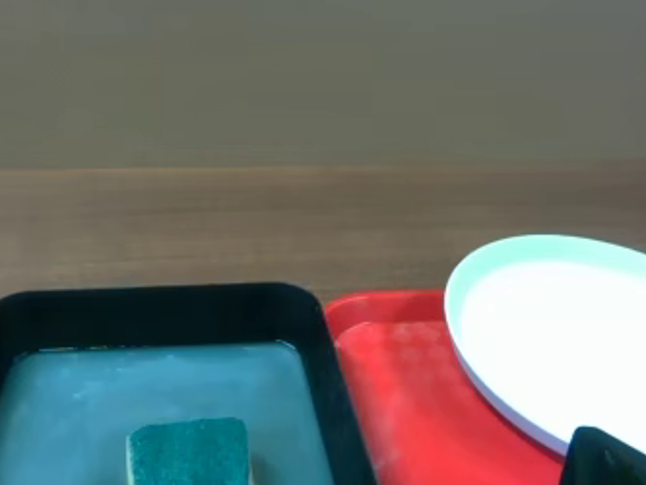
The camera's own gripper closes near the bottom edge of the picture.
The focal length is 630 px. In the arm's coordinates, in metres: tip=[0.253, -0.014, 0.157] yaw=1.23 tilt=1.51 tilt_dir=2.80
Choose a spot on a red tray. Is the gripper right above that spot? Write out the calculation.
Red tray: pixel (466, 472)
Where the gripper would land: below the picture
Gap right in the picture ≈ 0.109 m
Gap up in the picture ≈ 0.139 m
Picture right, in the arm's axes = (cos(yaw), sin(yaw)) = (cos(1.23), sin(1.23)) = (0.334, 0.942)
Picture up, in the arm's axes = (-sin(yaw), cos(yaw)) = (-0.942, 0.334)
Move = gap right · picture right + gap up · picture up = 0.109 · (0.334, 0.942) + 0.139 · (-0.942, 0.334) = (-0.095, 0.149) m
Goal = tip + move = (0.253, -0.014) + (-0.095, 0.149) = (0.158, 0.135) m
Length of the move = √((-0.095)² + 0.149²) = 0.177 m
Lined up (within 0.02 m)? 0.177 ≥ 0.02, so no
